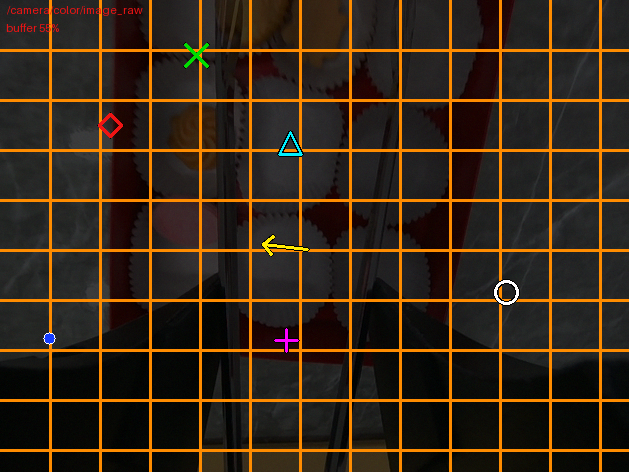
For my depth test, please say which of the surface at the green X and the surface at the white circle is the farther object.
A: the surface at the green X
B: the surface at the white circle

B

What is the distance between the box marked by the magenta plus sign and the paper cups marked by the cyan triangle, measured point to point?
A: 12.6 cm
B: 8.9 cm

A

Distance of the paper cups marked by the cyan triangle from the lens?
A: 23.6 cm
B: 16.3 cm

A

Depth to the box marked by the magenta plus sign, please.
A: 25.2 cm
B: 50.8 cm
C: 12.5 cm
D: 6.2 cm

A

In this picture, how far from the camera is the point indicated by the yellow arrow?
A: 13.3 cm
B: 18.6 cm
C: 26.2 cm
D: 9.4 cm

C

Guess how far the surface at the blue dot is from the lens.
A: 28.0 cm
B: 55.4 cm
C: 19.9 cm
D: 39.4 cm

A

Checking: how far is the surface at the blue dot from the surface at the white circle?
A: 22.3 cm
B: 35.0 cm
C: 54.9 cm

B

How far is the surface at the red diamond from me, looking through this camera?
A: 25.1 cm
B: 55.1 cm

A

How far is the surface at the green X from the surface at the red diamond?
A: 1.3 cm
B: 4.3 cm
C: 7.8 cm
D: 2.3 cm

C

